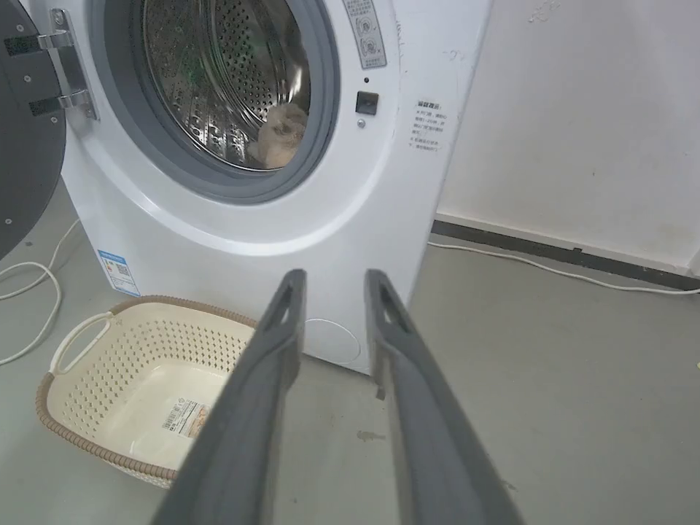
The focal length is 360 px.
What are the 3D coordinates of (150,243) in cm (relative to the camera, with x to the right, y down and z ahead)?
(-34.9, -3.4, 59.8)

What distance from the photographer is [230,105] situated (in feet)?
2.512

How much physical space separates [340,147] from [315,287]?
0.217m

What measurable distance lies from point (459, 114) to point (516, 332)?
23.47 inches

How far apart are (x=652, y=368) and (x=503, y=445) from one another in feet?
1.305

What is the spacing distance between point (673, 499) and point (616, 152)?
2.174 ft

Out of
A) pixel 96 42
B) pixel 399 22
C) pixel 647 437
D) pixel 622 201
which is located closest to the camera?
pixel 399 22

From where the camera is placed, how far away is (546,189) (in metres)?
0.890

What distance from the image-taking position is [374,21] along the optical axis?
330 mm

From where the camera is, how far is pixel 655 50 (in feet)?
2.238

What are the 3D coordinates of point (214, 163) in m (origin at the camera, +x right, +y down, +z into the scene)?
(-0.222, -0.162, 0.569)

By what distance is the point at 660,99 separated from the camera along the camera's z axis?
0.726m

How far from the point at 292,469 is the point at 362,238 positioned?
37.3cm

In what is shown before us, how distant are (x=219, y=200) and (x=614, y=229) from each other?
36.31 inches

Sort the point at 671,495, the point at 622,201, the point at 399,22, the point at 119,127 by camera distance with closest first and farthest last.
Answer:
the point at 399,22, the point at 119,127, the point at 671,495, the point at 622,201

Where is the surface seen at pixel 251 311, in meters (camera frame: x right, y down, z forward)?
(-0.177, 0.087, 0.626)

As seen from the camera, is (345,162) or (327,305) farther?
(327,305)

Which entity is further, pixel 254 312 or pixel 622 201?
pixel 622 201

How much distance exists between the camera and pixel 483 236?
100.8 centimetres

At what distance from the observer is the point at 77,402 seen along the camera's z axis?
489 millimetres

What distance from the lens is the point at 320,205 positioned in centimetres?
47.1

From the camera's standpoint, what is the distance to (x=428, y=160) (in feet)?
1.235

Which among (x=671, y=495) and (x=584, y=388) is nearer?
(x=671, y=495)
